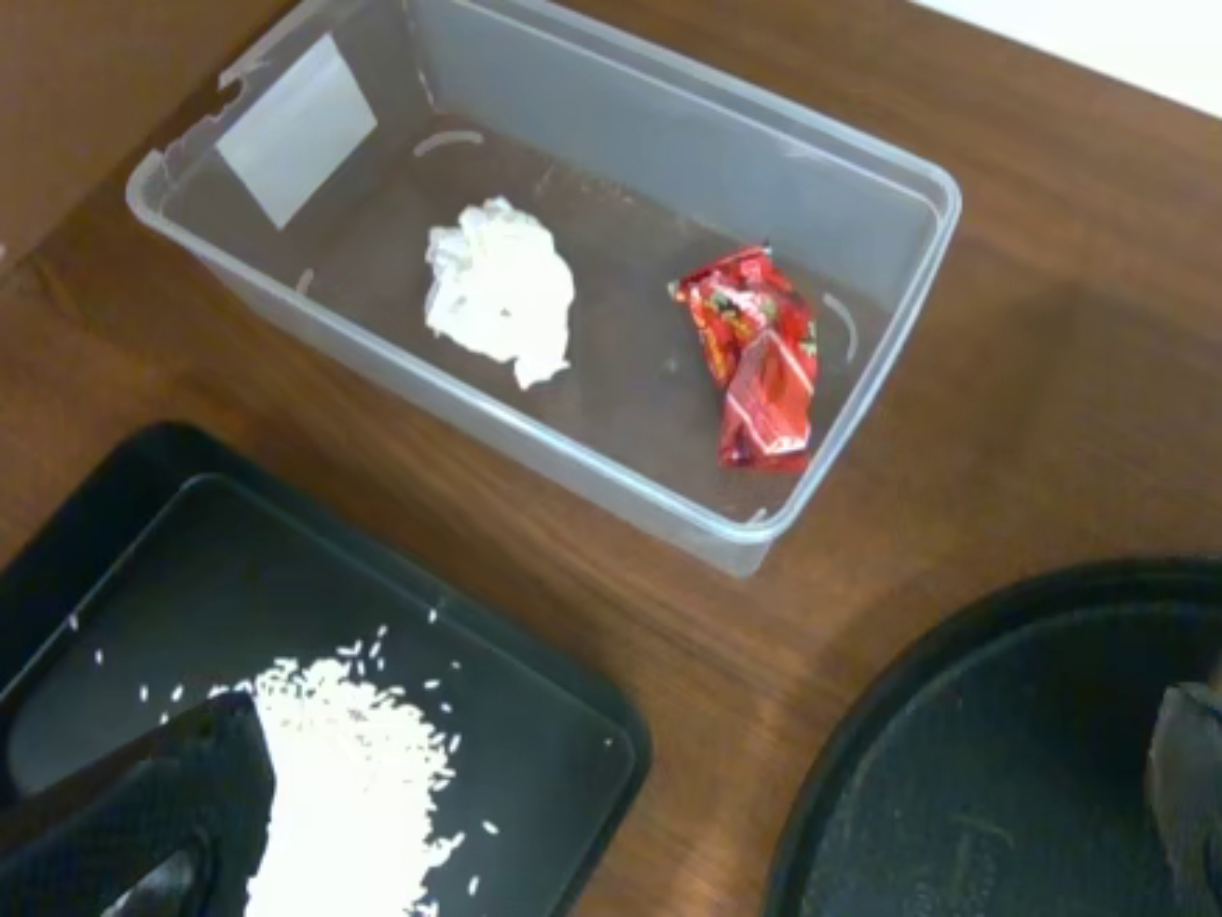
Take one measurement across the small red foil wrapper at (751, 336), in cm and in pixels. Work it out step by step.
True span ~ 10.8 cm
Edges: (728, 259), (790, 468)
Span in pixels = sqrt((790 - 728)**2 + (468 - 259)**2) = 218 px
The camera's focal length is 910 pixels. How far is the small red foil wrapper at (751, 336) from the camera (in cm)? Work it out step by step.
Depth = focal length * true span / span in pixels = 910 * 10.8 / 218 = 45.1 cm
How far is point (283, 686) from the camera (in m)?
0.381
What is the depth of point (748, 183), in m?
0.446
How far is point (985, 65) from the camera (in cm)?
54.2
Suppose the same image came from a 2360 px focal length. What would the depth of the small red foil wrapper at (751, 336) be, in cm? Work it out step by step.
Depth = focal length * true span / span in pixels = 2360 * 10.8 / 218 = 116.9 cm
